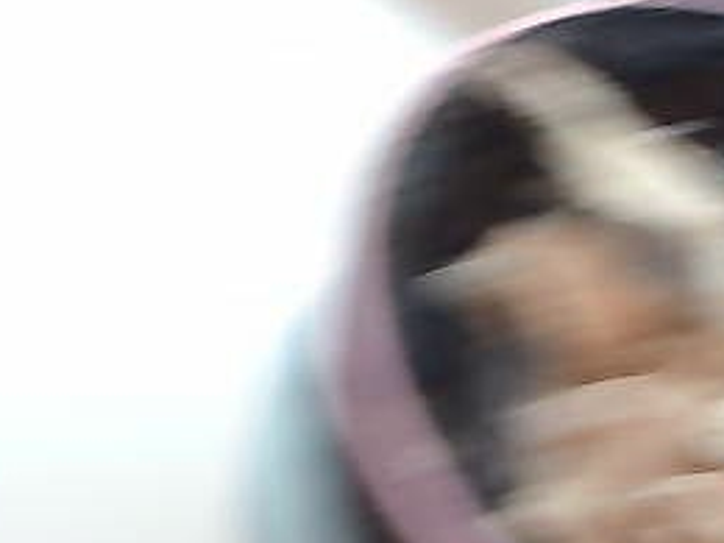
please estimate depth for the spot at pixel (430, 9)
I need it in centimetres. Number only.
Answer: 79.0
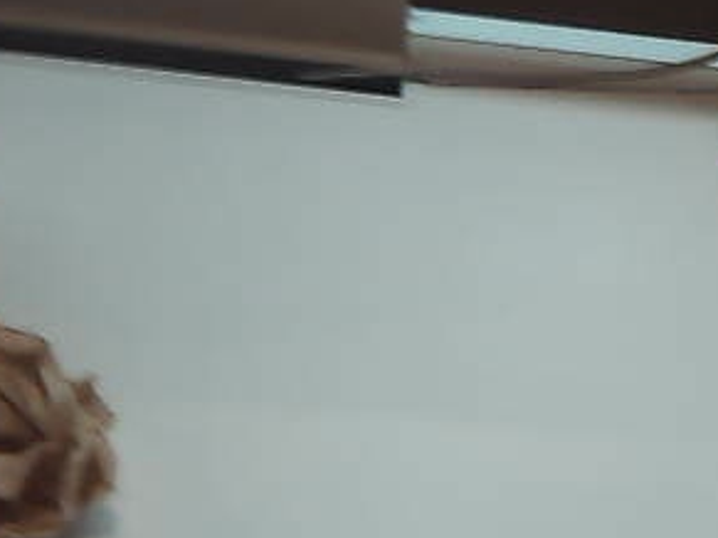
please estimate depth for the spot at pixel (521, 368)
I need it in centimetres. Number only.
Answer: 43.3
